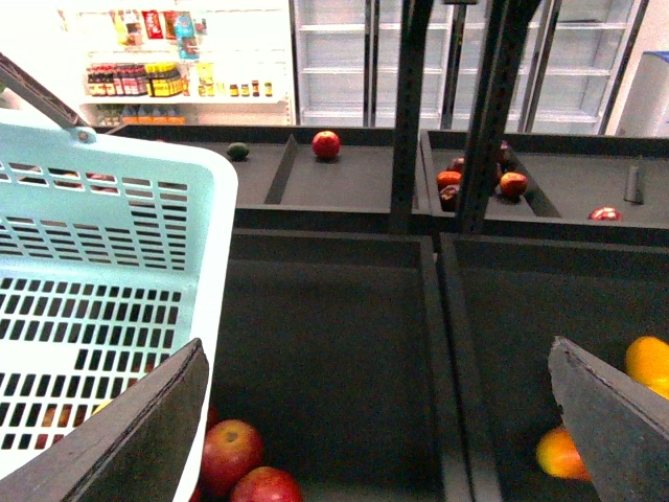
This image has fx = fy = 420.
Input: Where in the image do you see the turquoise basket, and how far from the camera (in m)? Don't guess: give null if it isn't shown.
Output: x=116, y=200, 0.38 m
